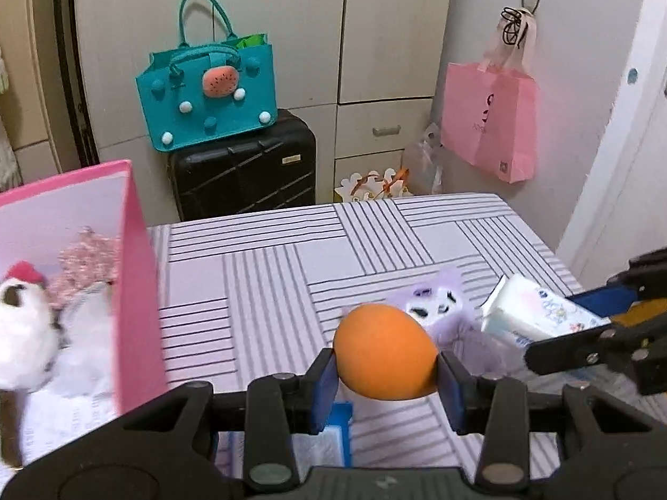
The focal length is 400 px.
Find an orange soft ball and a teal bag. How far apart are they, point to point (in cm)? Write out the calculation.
Orange soft ball: pixel (386, 356), depth ~ 14.1 cm
Teal bag: pixel (204, 93), depth ~ 69.9 cm
Difference in the image plane ~ 53.6 cm
Depth difference = 69.9 - 14.1 = 55.8 cm
Total distance = sqrt(difference in the image plane**2 + depth difference**2) = sqrt(53.6**2 + 55.8**2) = 77.4 cm
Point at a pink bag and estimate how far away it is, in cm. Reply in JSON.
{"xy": [490, 98], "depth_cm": 89.0}
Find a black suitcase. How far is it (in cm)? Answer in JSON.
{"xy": [260, 170], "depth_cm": 84.5}
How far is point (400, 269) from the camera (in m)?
0.363
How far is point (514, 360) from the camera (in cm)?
19.5
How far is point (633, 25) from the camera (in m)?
0.531
